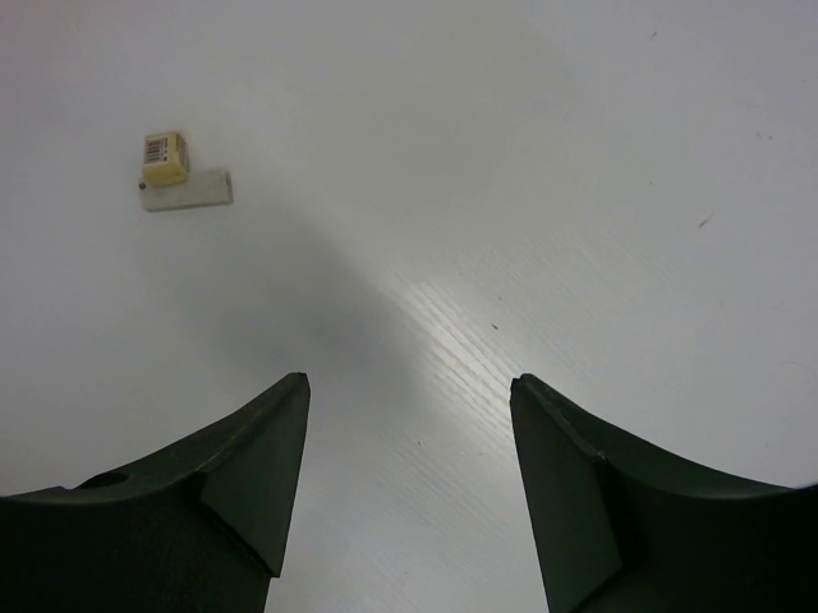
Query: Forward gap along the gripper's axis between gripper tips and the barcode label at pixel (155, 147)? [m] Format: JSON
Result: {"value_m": 0.195}
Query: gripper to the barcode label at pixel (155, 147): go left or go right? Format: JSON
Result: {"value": "left"}
